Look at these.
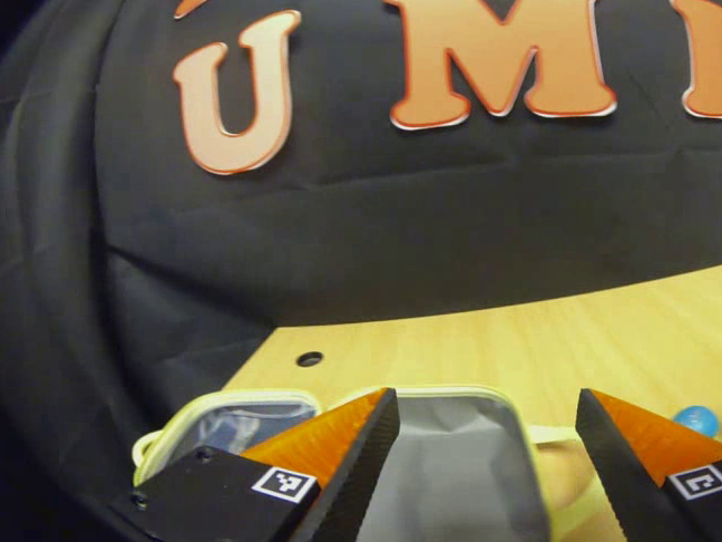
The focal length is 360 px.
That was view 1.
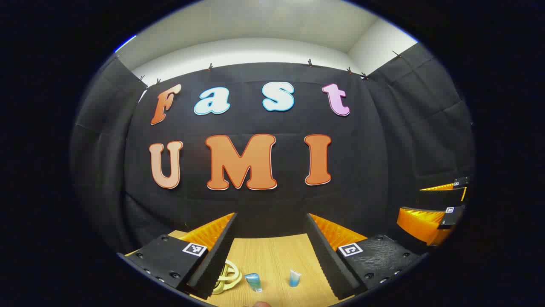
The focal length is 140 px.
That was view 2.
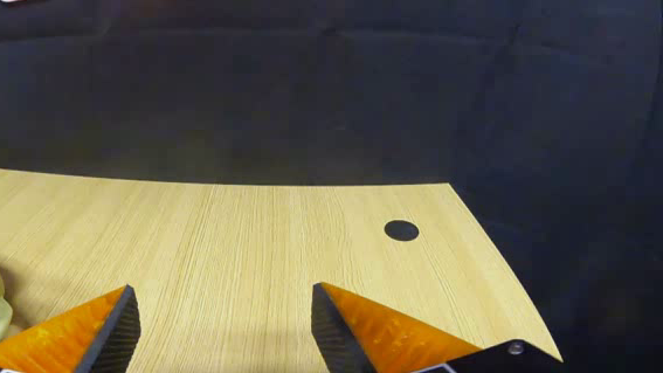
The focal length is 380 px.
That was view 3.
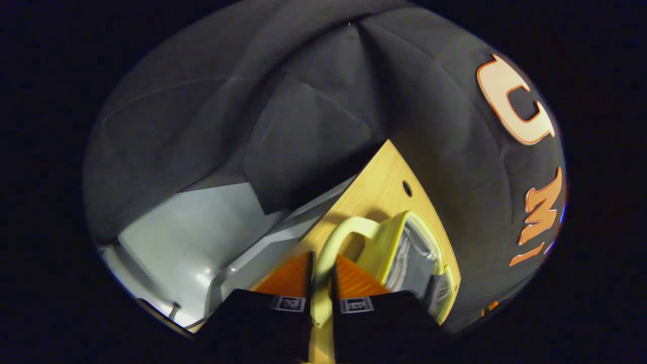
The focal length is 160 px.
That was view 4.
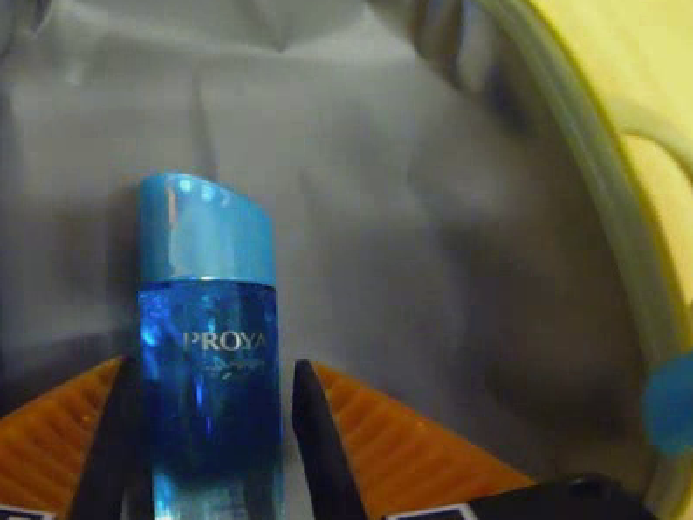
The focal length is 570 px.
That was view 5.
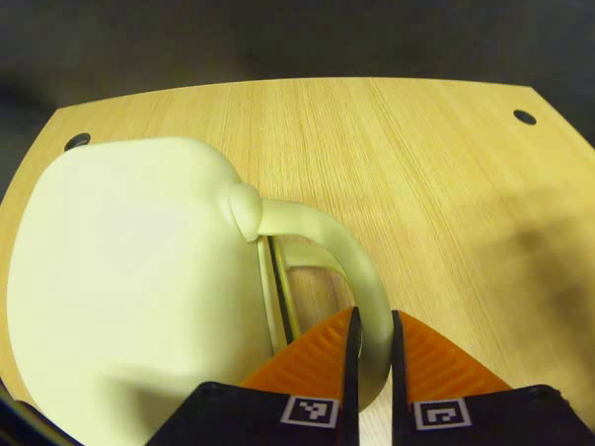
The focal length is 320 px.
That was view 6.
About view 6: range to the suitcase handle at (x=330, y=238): 16 cm
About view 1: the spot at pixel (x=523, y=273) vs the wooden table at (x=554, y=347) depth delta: 12 cm
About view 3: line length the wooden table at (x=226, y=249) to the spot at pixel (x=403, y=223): 27 cm
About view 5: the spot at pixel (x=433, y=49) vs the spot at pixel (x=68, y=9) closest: The spot at pixel (x=68, y=9)
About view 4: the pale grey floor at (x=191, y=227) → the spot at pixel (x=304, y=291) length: 95 cm
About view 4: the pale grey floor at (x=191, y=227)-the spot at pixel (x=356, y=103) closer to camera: The spot at pixel (x=356, y=103)
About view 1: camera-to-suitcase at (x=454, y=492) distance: 33 cm
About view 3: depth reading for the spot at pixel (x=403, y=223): 57 cm
